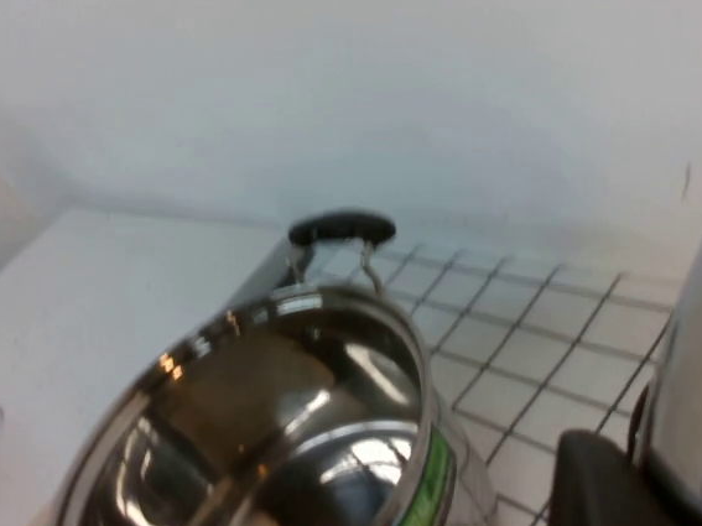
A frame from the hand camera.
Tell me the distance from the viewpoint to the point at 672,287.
50.7 centimeters
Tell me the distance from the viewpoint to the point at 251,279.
81.1 centimeters
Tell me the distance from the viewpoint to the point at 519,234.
58.3 centimeters
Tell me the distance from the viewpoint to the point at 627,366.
47.7 centimeters
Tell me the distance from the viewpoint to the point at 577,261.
56.3 centimeters
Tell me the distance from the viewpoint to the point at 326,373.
49.7 centimeters
